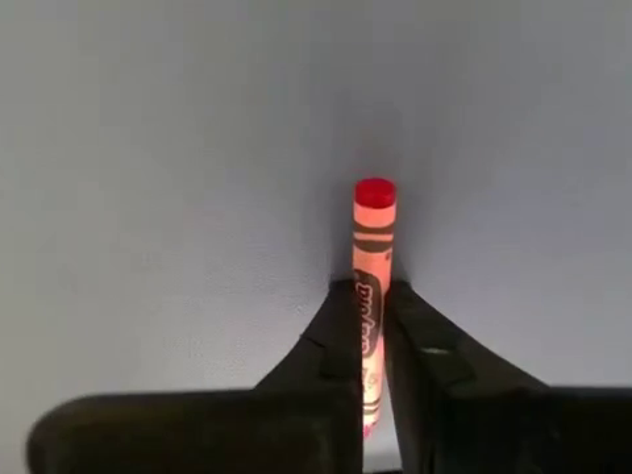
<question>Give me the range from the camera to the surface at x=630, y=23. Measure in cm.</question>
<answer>6.3 cm</answer>
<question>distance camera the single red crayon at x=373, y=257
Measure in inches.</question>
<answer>3.5 in</answer>
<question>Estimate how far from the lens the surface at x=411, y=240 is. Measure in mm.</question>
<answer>87 mm</answer>
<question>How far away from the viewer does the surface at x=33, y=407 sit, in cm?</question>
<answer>12.0 cm</answer>
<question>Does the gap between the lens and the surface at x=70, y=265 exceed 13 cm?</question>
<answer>No</answer>
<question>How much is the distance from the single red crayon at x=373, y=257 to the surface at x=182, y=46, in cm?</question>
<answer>5.2 cm</answer>
